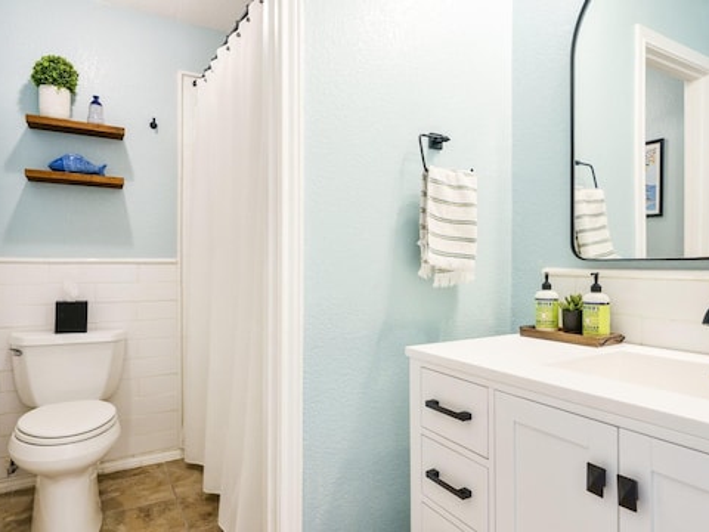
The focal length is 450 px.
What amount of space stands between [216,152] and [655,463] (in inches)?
76.5

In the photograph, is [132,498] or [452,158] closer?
[452,158]

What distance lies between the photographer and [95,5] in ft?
7.90

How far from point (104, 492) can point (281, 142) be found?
1948mm

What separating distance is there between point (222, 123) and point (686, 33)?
169cm

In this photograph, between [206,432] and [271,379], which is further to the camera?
[206,432]

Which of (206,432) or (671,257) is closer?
(671,257)

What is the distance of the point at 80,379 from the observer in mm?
2162

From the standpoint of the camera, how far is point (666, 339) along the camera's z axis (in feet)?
3.96

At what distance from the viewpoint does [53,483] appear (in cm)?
176

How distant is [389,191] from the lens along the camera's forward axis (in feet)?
4.89

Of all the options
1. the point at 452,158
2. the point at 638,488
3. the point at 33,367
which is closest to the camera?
the point at 638,488

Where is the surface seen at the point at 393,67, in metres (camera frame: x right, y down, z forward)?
(0.13, -0.66, 1.49)

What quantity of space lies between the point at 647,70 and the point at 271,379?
143cm

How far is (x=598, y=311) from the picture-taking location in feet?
4.15

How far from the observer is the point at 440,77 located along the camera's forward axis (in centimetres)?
158

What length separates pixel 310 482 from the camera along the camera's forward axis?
1.37 metres

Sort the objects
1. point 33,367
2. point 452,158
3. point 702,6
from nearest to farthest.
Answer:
point 702,6, point 452,158, point 33,367

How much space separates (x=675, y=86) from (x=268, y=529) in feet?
5.63

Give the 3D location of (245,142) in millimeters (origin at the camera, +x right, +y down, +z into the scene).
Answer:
(-409, -467, 1723)

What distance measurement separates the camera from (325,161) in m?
1.39

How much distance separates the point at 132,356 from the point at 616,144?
8.01 feet

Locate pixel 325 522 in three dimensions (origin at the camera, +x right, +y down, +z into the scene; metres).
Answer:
(-0.09, 0.79, 1.39)
